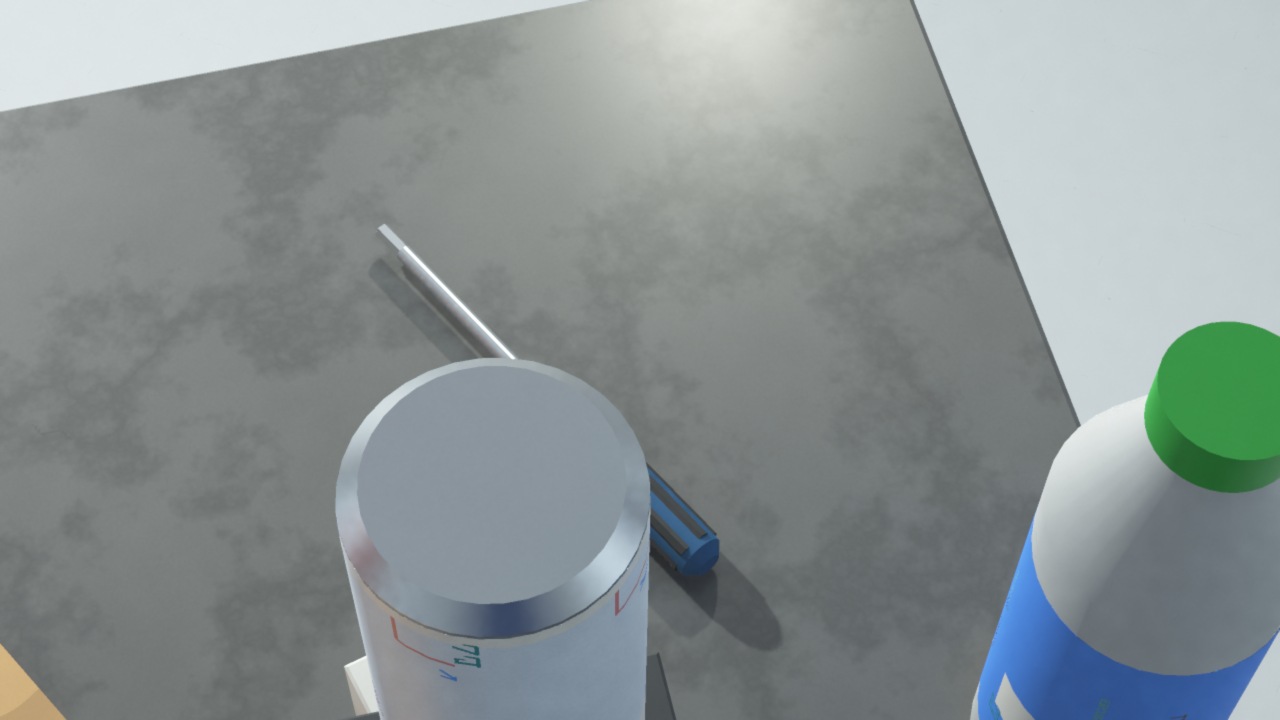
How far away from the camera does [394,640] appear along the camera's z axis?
1.316ft

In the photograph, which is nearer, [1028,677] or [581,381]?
[581,381]

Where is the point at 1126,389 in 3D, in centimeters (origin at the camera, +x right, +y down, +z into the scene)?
(33.4, 2.0, 162.7)

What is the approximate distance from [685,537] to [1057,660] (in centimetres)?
12.4

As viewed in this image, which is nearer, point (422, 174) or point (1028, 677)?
point (1028, 677)

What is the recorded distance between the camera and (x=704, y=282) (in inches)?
25.84

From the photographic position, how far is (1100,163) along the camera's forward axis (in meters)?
1.72

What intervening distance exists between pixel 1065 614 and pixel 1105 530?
1.12 inches

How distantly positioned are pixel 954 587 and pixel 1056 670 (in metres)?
0.10

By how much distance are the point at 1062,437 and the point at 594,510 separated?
26.8 centimetres

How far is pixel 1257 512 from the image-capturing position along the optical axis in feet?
1.50

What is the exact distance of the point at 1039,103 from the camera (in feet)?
5.75

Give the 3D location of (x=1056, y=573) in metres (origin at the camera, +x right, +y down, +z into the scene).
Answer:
(0.085, 0.044, 0.485)

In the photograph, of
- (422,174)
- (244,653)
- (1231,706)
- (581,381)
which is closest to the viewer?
(581,381)

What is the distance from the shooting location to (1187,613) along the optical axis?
1.537ft

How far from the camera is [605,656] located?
41.2 centimetres

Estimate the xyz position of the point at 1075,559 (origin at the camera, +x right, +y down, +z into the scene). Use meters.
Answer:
(0.088, 0.040, 0.477)

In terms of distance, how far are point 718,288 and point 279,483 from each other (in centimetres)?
13.2

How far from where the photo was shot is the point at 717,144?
2.232ft

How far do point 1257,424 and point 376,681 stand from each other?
0.556ft

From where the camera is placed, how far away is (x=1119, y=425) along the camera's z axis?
47.2 cm

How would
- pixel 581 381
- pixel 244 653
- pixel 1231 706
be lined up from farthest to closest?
pixel 244 653 → pixel 1231 706 → pixel 581 381
